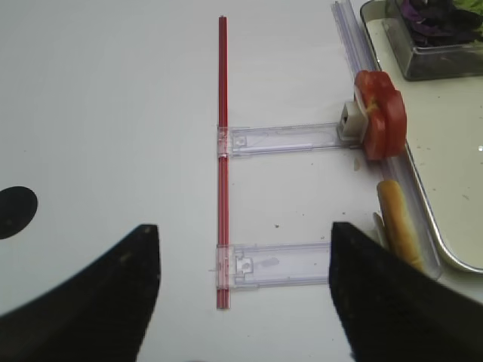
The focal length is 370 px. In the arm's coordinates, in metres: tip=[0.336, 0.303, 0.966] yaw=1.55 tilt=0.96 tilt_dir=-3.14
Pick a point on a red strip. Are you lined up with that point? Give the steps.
Red strip: pixel (220, 150)
Going straight down, the gripper lands at: (252, 344)
Gap right in the image ≈ -0.029 m
Gap up in the image ≈ 0.192 m
Image right, in the arm's axes = (cos(yaw), sin(yaw)) = (cos(1.55), sin(1.55)) = (0.021, 1.000)
Image up, in the arm's axes = (-sin(yaw), cos(yaw)) = (-1.000, 0.021)
Move = gap right × image right + gap up × image up = -0.029 × (0.021, 1.000) + 0.192 × (-1.000, 0.021) = (-0.193, -0.025) m
Target = tip + move = (0.336, 0.303) + (-0.193, -0.025) = (0.143, 0.278) m
Length of the move = √((-0.193)² + (-0.025)²) = 0.195 m
Lined up (within 0.02 m)? 0.195 ≥ 0.02, so no
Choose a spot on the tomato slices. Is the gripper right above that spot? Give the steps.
Tomato slices: pixel (381, 114)
Going straight down, the gripper lands at: (252, 344)
Gap right in the image ≈ 0.123 m
Gap up in the image ≈ 0.180 m
Image right, in the arm's axes = (cos(yaw), sin(yaw)) = (cos(1.55), sin(1.55)) = (0.021, 1.000)
Image up, in the arm's axes = (-sin(yaw), cos(yaw)) = (-1.000, 0.021)
Move = gap right × image right + gap up × image up = 0.123 × (0.021, 1.000) + 0.180 × (-1.000, 0.021) = (-0.177, 0.127) m
Target = tip + move = (0.336, 0.303) + (-0.177, 0.127) = (0.159, 0.430) m
Length of the move = √((-0.177)² + 0.127²) = 0.218 m
Lined up (within 0.02 m)? 0.218 ≥ 0.02, so no
